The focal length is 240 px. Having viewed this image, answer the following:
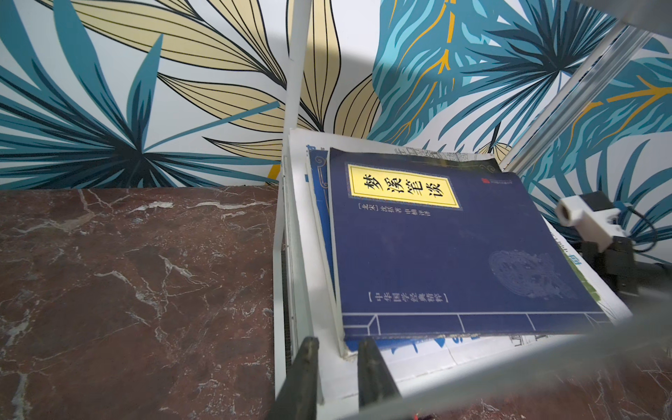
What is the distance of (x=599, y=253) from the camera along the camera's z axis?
276 millimetres

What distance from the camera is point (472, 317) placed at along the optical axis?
0.141 metres

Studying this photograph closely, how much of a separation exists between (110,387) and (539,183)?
0.924 meters

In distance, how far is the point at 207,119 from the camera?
35.9cm

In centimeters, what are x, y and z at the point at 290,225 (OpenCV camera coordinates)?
(-3.3, 1.2, 17.3)

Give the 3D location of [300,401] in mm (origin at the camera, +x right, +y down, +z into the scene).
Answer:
(-9, 47, 61)

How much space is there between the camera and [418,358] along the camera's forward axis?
0.432 feet

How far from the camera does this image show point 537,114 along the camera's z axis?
58.0 cm

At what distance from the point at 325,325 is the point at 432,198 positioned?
12.7cm

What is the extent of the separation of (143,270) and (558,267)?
440mm

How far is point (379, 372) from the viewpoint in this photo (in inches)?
2.77

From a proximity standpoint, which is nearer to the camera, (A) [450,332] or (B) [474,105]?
(A) [450,332]

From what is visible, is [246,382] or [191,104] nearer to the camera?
[246,382]

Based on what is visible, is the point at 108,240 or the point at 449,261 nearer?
the point at 449,261

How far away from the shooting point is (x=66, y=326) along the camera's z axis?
0.251m

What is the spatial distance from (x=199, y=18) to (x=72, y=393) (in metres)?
0.389

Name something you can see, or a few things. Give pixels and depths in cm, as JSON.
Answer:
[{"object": "blue book", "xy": [454, 253], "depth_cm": 16.5}]

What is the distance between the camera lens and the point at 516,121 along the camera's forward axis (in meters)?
0.575
